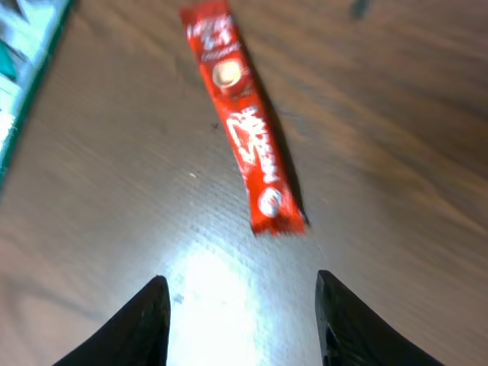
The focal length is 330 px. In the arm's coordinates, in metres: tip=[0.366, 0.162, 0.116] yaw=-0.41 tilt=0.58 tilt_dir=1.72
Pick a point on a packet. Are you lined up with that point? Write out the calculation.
Packet: pixel (276, 214)
Where the gripper would land: (299, 247)
Offset right in the image ≈ -0.015 m
Offset up in the image ≈ 0.022 m
Image right, in the arm's axes = (cos(yaw), sin(yaw)) = (cos(-0.41), sin(-0.41)) = (0.917, -0.399)
Image up, in the arm's axes = (-sin(yaw), cos(yaw)) = (0.399, 0.917)
Move = offset right × image right + offset up × image up = -0.015 × (0.917, -0.399) + 0.022 × (0.399, 0.917) = (-0.005, 0.026) m
Target = tip + move = (0.366, 0.162) + (-0.005, 0.026) = (0.361, 0.188) m
Distance to move = √((-0.005)² + 0.026²) = 0.026 m
Lined up (within 0.02 m)? 0.026 ≥ 0.02, so no
